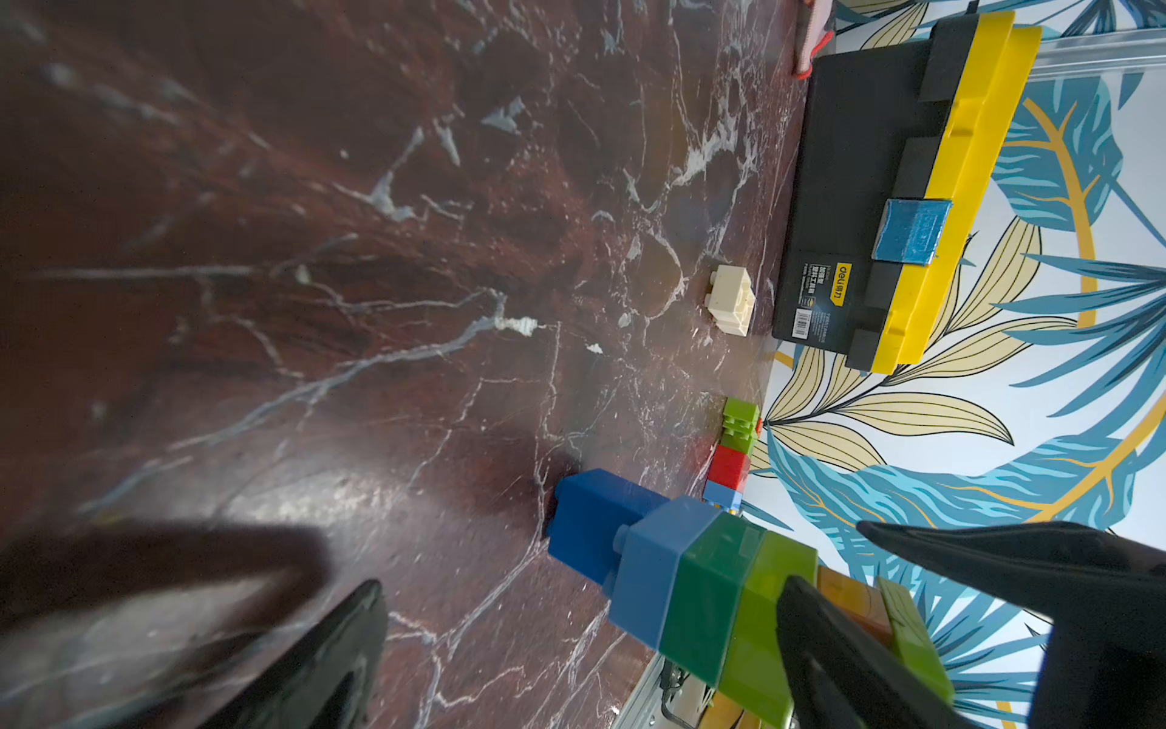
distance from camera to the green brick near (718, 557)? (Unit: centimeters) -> The depth is 13.2 centimeters.
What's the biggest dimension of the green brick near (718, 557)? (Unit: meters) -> Somewhere around 0.053 meters.
